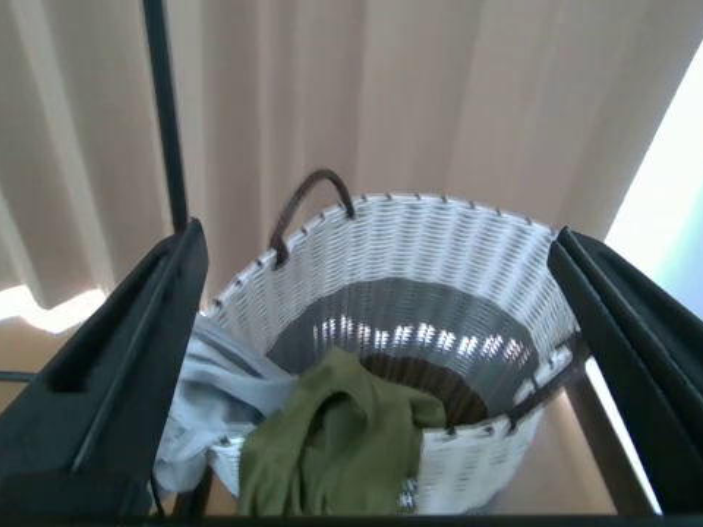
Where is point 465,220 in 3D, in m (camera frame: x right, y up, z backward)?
(0.172, 0.065, -0.715)

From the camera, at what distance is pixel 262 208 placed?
903 mm

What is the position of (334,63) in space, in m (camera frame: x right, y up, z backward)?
(-0.025, 0.314, -0.743)

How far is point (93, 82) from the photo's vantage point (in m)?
0.739

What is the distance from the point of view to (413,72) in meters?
0.759

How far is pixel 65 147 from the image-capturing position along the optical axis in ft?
2.625

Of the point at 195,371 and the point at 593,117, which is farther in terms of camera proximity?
the point at 593,117

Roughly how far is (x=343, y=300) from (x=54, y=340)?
0.611 metres

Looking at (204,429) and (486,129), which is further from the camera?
(486,129)

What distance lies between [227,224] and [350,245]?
0.326 metres

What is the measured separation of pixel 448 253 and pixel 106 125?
603 mm

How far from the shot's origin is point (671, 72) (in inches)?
27.79

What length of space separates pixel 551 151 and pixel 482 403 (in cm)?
47.2

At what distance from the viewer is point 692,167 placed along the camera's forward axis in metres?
0.701

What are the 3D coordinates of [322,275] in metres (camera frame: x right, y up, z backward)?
(-0.041, -0.019, -0.705)

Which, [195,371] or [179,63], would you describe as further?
[179,63]

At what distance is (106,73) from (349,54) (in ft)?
1.251

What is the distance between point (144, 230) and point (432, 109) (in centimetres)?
58.7

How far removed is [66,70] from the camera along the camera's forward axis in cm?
72.7

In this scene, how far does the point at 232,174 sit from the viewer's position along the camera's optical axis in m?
0.859

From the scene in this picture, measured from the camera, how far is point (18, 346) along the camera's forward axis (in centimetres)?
90.1
